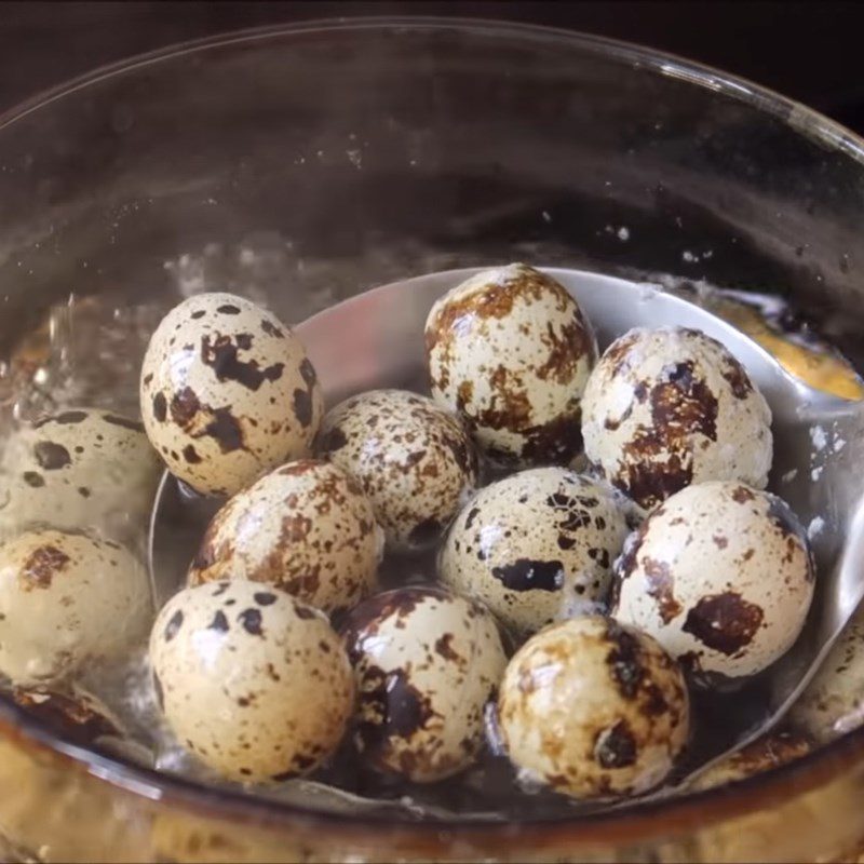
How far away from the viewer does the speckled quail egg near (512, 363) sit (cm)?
28.6 centimetres
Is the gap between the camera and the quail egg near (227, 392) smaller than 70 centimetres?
Yes
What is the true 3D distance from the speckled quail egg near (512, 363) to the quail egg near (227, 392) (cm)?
4.5 centimetres
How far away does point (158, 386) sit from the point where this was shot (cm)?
27.8 centimetres
